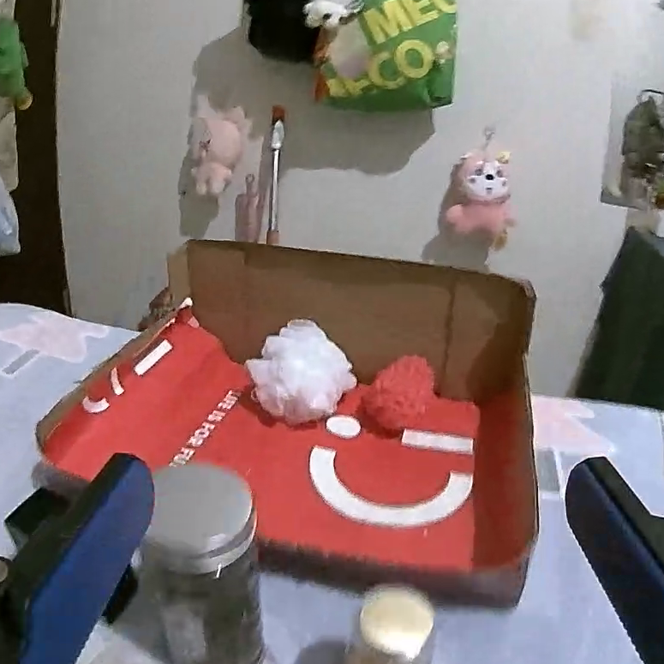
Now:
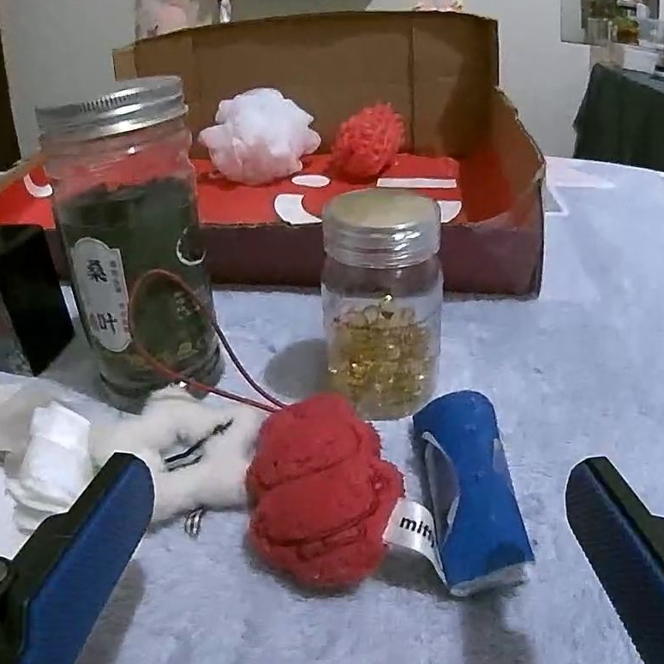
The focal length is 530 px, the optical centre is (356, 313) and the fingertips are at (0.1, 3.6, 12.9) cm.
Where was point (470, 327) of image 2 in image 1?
[453, 643]
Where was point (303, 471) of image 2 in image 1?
out of view
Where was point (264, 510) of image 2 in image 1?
out of view
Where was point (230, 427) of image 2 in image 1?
out of view
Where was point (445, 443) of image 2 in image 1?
out of view
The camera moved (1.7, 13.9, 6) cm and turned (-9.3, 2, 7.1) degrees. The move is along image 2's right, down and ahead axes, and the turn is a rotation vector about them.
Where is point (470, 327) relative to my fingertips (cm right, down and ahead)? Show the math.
Same point in image 1: (453, 643)
Lens distortion: too large to triangulate
Estimated depth ≈ 24.8 cm
Right of the camera = (x − centre x) × depth ÷ focal length = (470 − 356) × 24.8 ÷ 530 = 5.3 cm
Down from the camera = (y − centre y) × depth ÷ focal length = (327 − 313) × 24.8 ÷ 530 = 0.7 cm
From the fingertips = (right, down, depth) − fingertips = (5.3, 0.7, 24.8) − (0.1, 3.6, 12.9) = (5.2, -2.9, 11.9) cm
If I closed now, would that point be between the fingertips? no
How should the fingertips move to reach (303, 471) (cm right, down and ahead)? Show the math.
Same point in image 1: out of view, so can't triangulate
Estimated depth ≈ 14.2 cm
Right of the camera ≈ -1.5 cm
Down from the camera ≈ 4.4 cm
From the fingertips = (right, down, depth) − fingertips = (-1.5, 4.4, 14.2) − (0.1, 3.6, 12.9) = (-1.6, 0.8, 1.3) cm
If I closed now, would that point be between the fingertips? maybe
